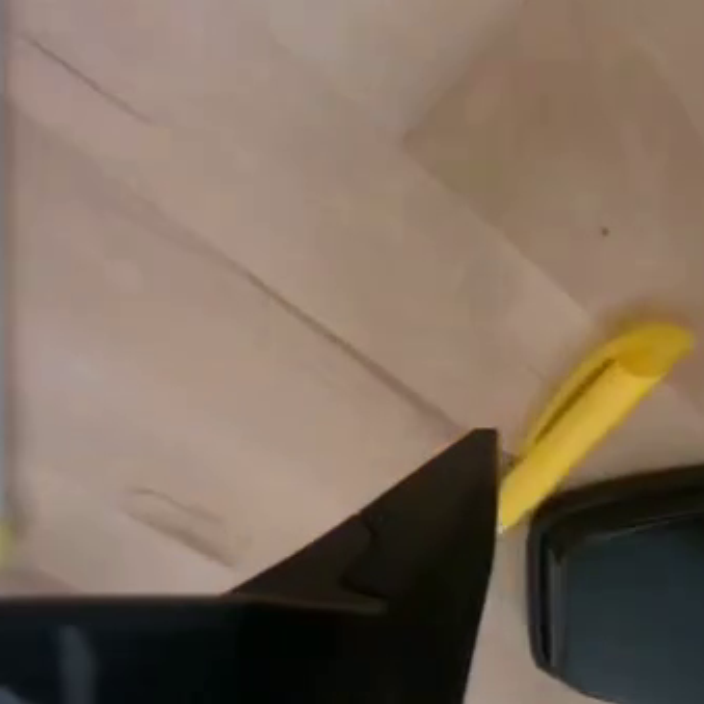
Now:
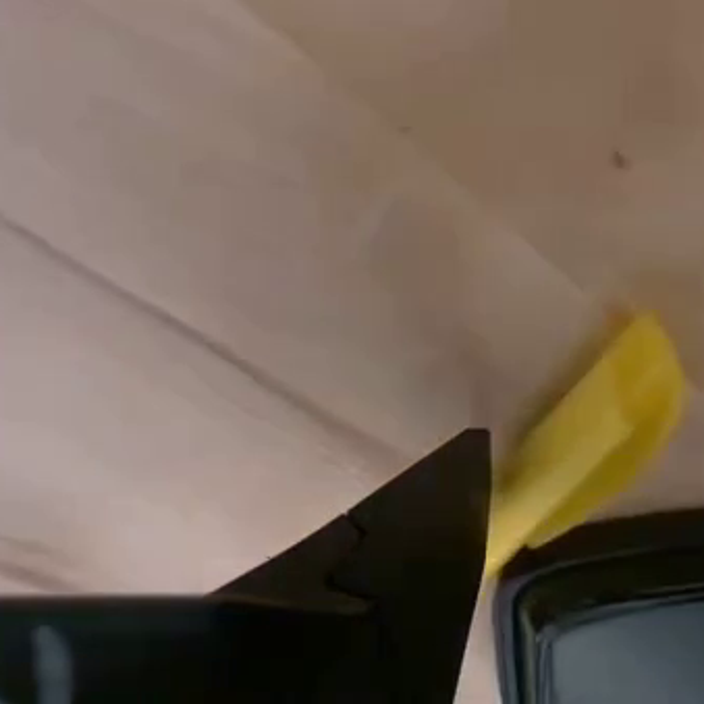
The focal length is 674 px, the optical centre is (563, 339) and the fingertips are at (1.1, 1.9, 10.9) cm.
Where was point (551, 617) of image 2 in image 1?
[565, 549]
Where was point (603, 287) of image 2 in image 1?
[596, 309]
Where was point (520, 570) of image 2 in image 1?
[546, 512]
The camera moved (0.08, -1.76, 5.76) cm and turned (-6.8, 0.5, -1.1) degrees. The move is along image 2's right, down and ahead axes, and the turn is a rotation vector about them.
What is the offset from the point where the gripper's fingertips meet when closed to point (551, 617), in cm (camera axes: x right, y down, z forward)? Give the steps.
Match in image 1: (565, 549)
Lens distortion: small
Without the rotation = (565, 549) rotated by (6.8, -0.5, 1.1) degrees = (556, 464)
Disparity in y = 464 - 617 = -153 px
Pixels from centre = 464 - 339 = 125 px
Depth = (focal length × move down - pixels from centre × move ahead) / disparity = (674 × (-1.76) - 125 × 5.76) / (-153) = (-1186.24 - 720) / (-153) = -1906.24 / (-153) = 12.5 cm
Right of the camera = (x - centre x) × depth / focal length = (551 - 563) × 12.5 / 674 = -0.2 cm
Down from the camera = (y - centre y) × depth / focal length = (617 - 339) × 12.5 / 674 = 5.2 cm
From the fingertips = (right, down, depth) - fingertips = (-0.2, 5.2, 12.5) - (1.1, 1.9, 10.9) = (-1.3, 3.3, 1.6) cm
Between the fingers? no
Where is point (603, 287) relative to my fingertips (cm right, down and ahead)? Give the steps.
Match in image 1: (596, 309)
Lens distortion: small
Without the rotation = (596, 309) rotated by (6.8, -0.5, 1.1) degrees = (592, 229)
Disparity in y = 229 - 287 = -58 px
Pixels from centre = 229 - 339 = -110 px
Depth = (focal length × move down - pixels from centre × move ahead) / disparity = (674 × (-1.76) - (-110) × 5.76) / (-58) = (-1186.24 - (-633.6)) / (-58) = -552.64 / (-58) = 9.5 cm
Right of the camera = (x - centre x) × depth / focal length = (603 - 563) × 9.5 / 674 = 0.6 cm
Down from the camera = (y - centre y) × depth / focal length = (287 - 339) × 9.5 / 674 = -0.7 cm
From the fingertips = (right, down, depth) - fingertips = (0.6, -0.7, 9.5) - (1.1, 1.9, 10.9) = (-0.5, -2.6, -1.4) cm
Between the fingers? no
